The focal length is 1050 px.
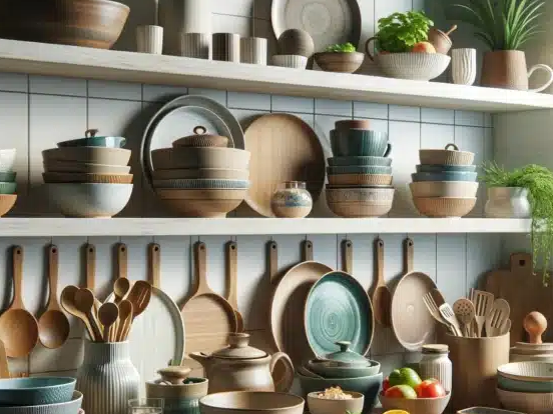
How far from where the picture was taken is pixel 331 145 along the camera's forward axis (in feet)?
9.68

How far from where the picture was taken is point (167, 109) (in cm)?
274

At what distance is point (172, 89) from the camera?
9.08 ft

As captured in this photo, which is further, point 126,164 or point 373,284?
point 373,284

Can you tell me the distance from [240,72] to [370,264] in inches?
31.6

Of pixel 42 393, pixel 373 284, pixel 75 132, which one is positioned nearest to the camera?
pixel 42 393

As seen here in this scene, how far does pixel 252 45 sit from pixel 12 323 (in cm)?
90

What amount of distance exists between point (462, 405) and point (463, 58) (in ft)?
3.27

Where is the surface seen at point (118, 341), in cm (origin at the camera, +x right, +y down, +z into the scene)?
(-37, 32, 250)

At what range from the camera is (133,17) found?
8.88ft

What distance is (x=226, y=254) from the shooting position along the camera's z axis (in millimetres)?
2832

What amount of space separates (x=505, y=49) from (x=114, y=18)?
4.23ft

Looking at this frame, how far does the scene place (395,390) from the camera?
2.62 metres

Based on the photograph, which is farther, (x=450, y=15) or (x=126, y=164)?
(x=450, y=15)

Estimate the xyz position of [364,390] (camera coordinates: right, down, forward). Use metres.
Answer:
(0.23, 0.47, 2.69)

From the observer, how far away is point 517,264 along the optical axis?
325 cm

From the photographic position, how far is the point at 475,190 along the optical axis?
117 inches

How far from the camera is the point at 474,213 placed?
330 centimetres

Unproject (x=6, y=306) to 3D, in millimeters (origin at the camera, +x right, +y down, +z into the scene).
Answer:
(-637, 236, 2519)

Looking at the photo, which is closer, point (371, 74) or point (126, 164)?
point (126, 164)

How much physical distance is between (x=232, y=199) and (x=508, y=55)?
1.07 m

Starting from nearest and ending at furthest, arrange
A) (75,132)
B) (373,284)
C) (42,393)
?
(42,393) < (75,132) < (373,284)

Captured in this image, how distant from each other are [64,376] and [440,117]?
1.41 meters
